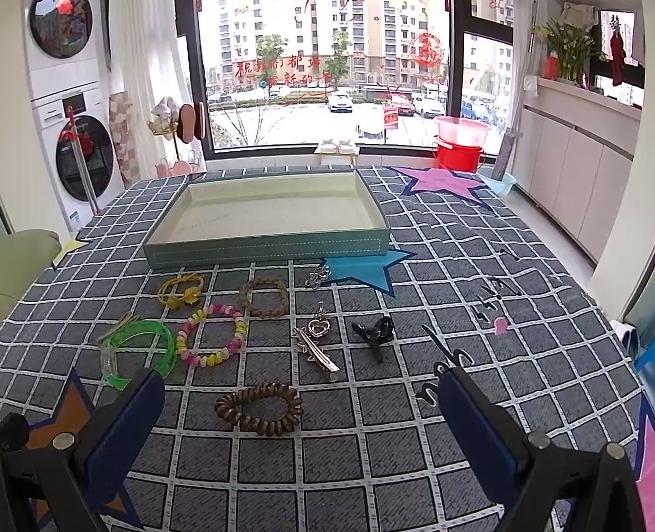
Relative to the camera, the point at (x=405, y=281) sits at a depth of 34.2 cm.
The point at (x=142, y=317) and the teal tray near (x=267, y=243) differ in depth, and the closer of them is the point at (x=142, y=317).
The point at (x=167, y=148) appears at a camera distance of 187.2 cm.
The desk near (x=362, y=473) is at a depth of 17.7 cm.
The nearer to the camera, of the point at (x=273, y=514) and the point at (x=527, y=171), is the point at (x=273, y=514).
